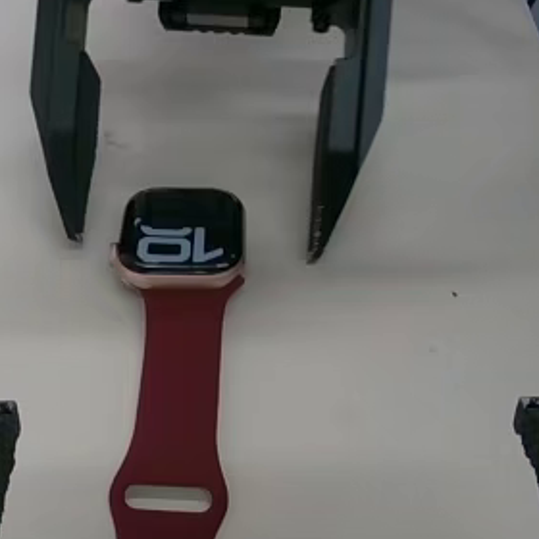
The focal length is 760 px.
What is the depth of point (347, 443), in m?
0.18
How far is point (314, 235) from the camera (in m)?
0.21
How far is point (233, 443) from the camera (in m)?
0.18
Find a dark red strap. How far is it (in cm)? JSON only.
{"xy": [172, 453], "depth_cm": 18.9}
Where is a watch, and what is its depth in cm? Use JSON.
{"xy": [178, 255], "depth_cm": 21.8}
